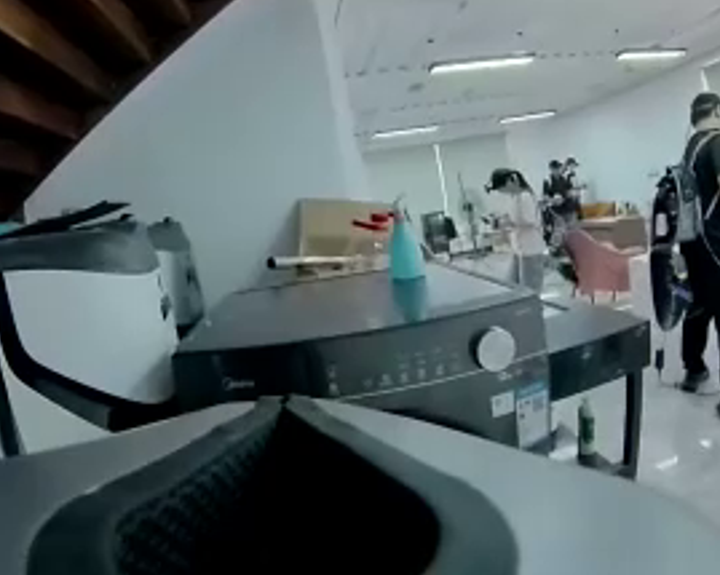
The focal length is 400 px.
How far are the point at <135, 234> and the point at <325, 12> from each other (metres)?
2.01 metres
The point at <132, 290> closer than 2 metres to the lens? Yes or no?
yes
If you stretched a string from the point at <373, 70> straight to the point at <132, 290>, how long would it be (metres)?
4.30 metres
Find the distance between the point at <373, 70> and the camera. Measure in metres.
4.22 metres
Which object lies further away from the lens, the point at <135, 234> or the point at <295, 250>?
the point at <295, 250>
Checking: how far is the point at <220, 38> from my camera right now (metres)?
1.73 metres
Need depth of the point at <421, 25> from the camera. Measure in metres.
3.25 metres
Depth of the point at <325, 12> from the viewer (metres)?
2.08 metres
